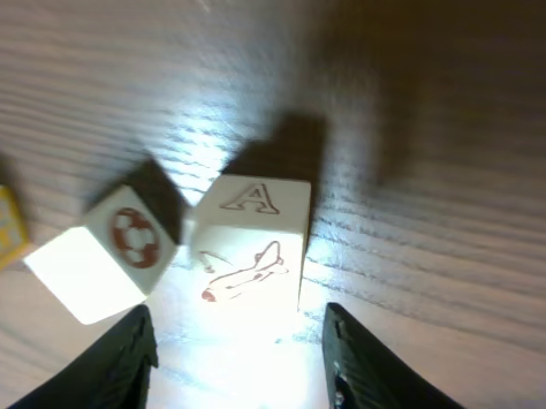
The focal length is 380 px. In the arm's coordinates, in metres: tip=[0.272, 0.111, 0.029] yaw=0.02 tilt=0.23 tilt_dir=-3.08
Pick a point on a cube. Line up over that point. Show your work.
Cube: pixel (252, 209)
Spot straight below the gripper: (240, 309)
Offset right in the image ≈ 0.001 m
Offset up in the image ≈ 0.027 m
Image right, in the arm's axes = (cos(yaw), sin(yaw)) = (cos(0.02), sin(0.02)) = (1.000, 0.020)
Image up, in the arm's axes = (-sin(yaw), cos(yaw)) = (-0.020, 1.000)
Move = offset right × image right + offset up × image up = 0.001 × (1.000, 0.020) + 0.027 × (-0.020, 1.000) = (0.000, 0.027) m
Target = tip + move = (0.272, 0.111) + (0.000, 0.027) = (0.272, 0.138) m
Length of the move = √(0.000² + 0.027²) = 0.027 m
Lined up before moving (within 0.02 m)? 0.027 ≥ 0.02, so no
